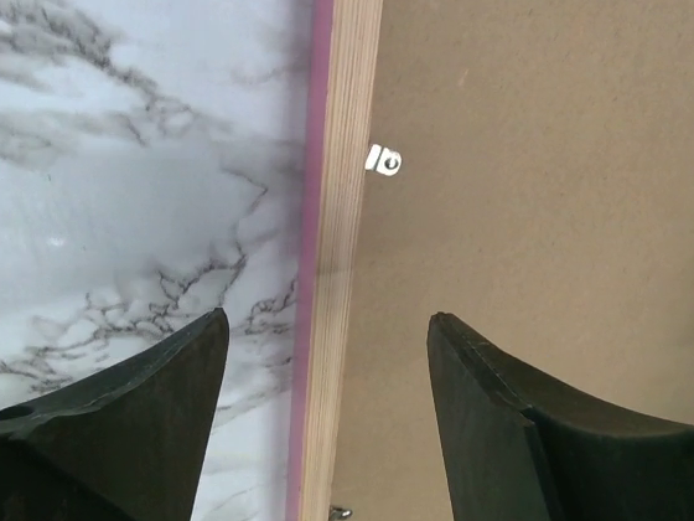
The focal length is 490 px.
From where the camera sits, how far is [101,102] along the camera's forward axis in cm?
14.3

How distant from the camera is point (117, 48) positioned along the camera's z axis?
0.138 metres

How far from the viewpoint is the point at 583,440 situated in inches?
2.12

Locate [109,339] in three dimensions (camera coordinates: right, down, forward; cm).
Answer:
(-8.5, 2.8, 17.4)

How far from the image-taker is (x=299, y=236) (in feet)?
0.601

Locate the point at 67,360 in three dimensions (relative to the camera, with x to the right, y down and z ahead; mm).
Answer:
(-99, 36, 172)

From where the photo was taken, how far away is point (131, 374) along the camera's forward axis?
0.093 metres

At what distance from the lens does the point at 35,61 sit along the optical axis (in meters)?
0.133

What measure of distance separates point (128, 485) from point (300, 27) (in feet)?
0.442

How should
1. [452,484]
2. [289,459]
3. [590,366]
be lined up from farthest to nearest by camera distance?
[590,366] → [289,459] → [452,484]

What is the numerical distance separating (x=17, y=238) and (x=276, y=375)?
10.8cm

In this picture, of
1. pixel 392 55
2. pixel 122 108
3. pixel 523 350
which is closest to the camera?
pixel 122 108

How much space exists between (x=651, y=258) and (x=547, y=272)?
0.239ft

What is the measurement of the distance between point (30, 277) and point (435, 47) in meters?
0.157

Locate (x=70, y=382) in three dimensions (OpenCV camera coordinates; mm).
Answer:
(-101, 44, 176)

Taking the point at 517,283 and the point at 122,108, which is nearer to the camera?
the point at 122,108

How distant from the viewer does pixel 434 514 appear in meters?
0.288

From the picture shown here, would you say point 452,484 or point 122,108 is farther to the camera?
point 122,108

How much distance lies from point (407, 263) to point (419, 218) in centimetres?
2.0

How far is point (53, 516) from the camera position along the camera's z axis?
0.202ft

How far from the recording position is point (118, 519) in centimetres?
7.6

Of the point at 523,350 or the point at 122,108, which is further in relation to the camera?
the point at 523,350

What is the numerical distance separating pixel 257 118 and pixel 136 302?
3.03 inches
